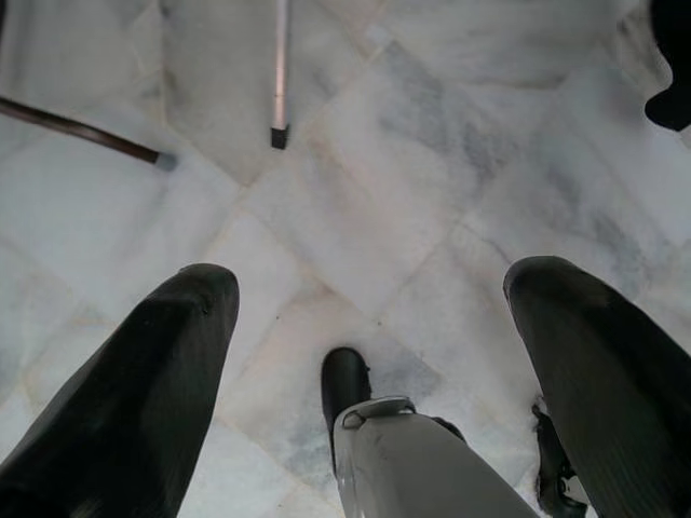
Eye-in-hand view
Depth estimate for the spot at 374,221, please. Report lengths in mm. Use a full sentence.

In camera coordinates, the spot at 374,221 has a depth of 657 millimetres.

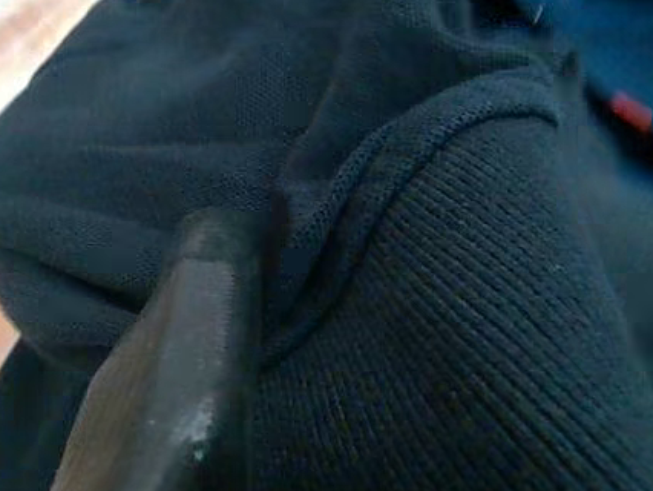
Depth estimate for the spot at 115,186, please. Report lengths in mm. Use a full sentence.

In camera coordinates, the spot at 115,186 has a depth of 122 millimetres.

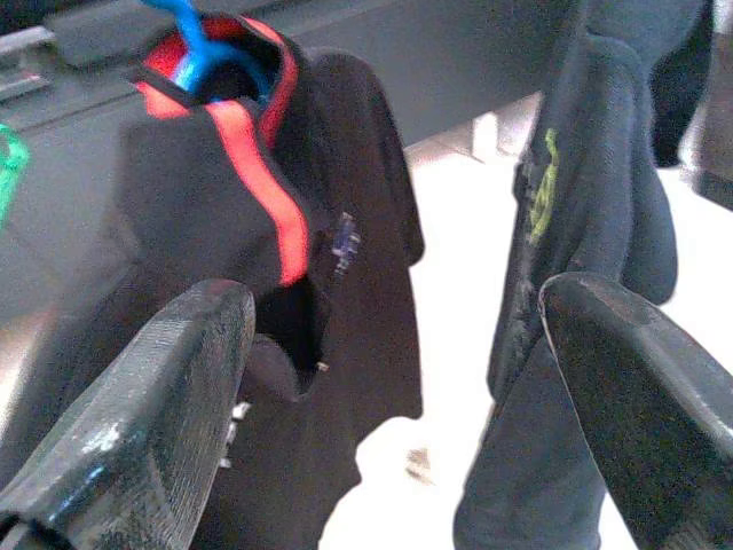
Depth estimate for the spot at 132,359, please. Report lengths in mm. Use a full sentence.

In camera coordinates, the spot at 132,359 has a depth of 66 millimetres.

